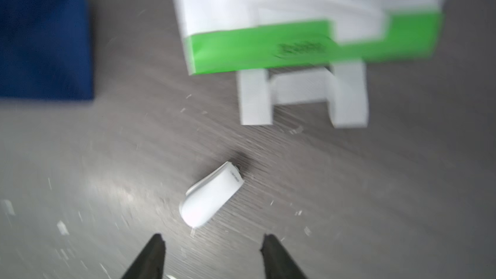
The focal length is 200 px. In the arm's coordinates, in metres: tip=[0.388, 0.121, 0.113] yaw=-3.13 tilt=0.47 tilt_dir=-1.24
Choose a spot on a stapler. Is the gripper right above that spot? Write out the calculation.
Stapler: pixel (211, 194)
Where the gripper would land: (234, 195)
Offset right in the image ≈ -0.018 m
Offset up in the image ≈ 0.000 m
Image right, in the arm's axes = (cos(yaw), sin(yaw)) = (cos(-3.13), sin(-3.13)) = (-1.000, -0.012)
Image up, in the arm's axes = (-sin(yaw), cos(yaw)) = (0.012, -1.000)
Move = offset right × image right + offset up × image up = -0.018 × (-1.000, -0.012) + 0.000 × (0.012, -1.000) = (0.018, 0.000) m
Target = tip + move = (0.388, 0.121) + (0.018, 0.000) = (0.406, 0.121) m
Distance to move = √(0.018² + 0.000²) = 0.018 m
Lined up (within 0.02 m)? 0.018 < 0.02, so yes
